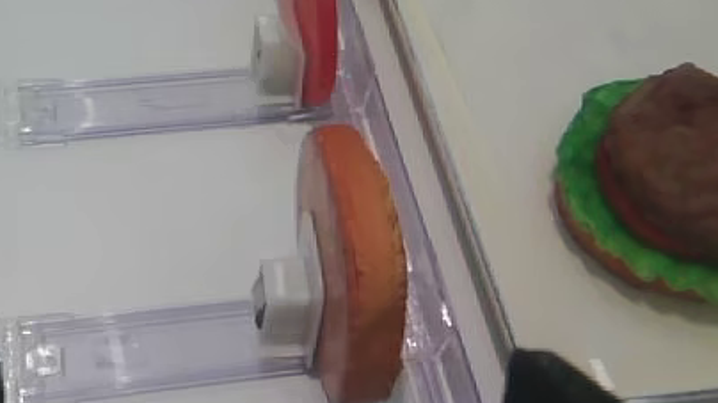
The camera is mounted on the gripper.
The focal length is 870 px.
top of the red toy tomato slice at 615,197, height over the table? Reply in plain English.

Measured up from the table, the highest point of the red toy tomato slice at 615,197 is at 3.1 cm.

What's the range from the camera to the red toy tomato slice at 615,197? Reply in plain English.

In this image, the depth of the red toy tomato slice at 615,197 is roughly 35.4 cm.

